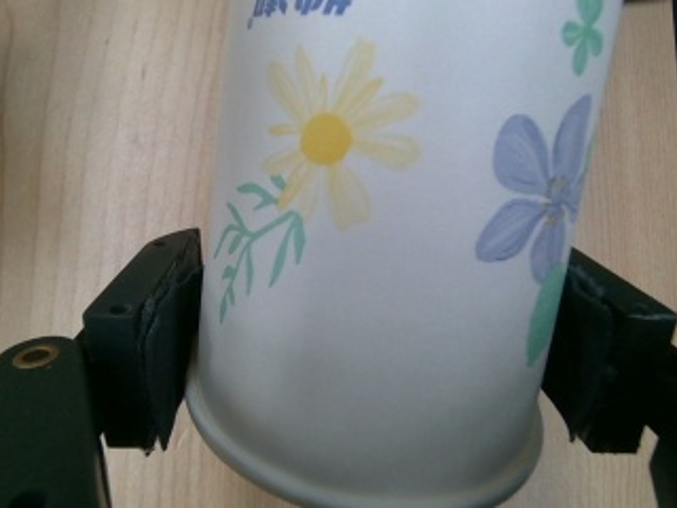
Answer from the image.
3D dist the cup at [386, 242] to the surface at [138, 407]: 47 millimeters
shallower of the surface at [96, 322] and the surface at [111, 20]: the surface at [96, 322]
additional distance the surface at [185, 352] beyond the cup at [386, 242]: 26 millimeters
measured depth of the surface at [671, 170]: 185 millimeters
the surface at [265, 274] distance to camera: 65 millimeters
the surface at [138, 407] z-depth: 70 millimeters
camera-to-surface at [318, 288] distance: 62 millimeters
